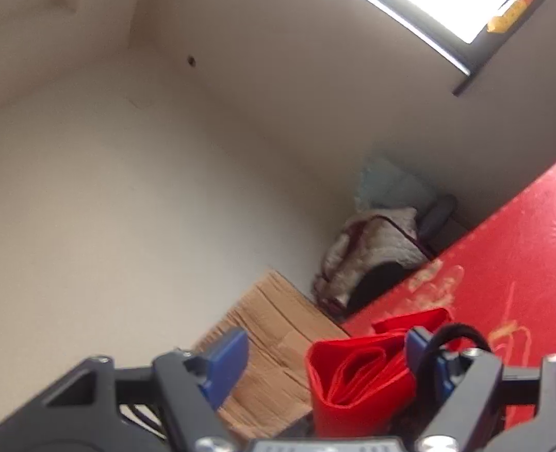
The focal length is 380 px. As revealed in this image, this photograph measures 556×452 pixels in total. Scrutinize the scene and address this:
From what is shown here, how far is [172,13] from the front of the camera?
1806mm

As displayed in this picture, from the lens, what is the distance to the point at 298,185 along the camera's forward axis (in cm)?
177.6

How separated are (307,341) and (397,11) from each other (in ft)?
4.074

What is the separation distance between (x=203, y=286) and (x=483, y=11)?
1.428 metres

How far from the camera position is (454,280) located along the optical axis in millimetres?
552

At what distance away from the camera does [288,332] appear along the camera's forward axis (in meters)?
0.656

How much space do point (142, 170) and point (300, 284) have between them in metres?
0.812

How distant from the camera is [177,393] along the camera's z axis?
0.070 meters

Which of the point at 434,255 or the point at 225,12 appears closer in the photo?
the point at 434,255

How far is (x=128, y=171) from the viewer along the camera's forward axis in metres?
1.509

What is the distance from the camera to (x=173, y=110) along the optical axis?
70.20 inches

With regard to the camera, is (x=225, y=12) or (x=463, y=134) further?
(x=225, y=12)

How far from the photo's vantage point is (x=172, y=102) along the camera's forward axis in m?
1.808

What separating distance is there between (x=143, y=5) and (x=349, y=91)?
1274 millimetres

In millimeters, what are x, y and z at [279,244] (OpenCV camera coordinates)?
(5, 76, 1565)

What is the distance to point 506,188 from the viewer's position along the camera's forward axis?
1.251 meters

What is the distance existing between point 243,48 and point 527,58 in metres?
1.243

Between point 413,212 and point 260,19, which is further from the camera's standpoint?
point 260,19

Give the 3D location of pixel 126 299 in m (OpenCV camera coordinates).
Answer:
(-0.522, 0.242, 1.222)

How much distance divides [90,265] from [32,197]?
396 millimetres

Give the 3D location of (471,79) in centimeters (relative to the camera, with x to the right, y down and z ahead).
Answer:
(65.7, -52.5, 114.1)
